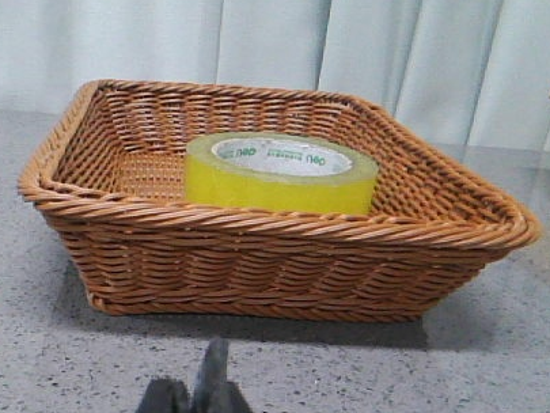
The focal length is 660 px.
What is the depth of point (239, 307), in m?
0.328
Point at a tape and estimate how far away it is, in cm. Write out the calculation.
Pixel: (235, 170)
Edges: (185, 164), (376, 179)
Apparent span = √((376 - 185)² + (179 - 164)²) = 192 px
True span ≈ 10.4 cm
Distance from the camera = focal length × true span / apparent span = 660 × 10.4 / 192 = 35.8 cm
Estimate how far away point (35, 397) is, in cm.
26.2
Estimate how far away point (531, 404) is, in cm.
28.9
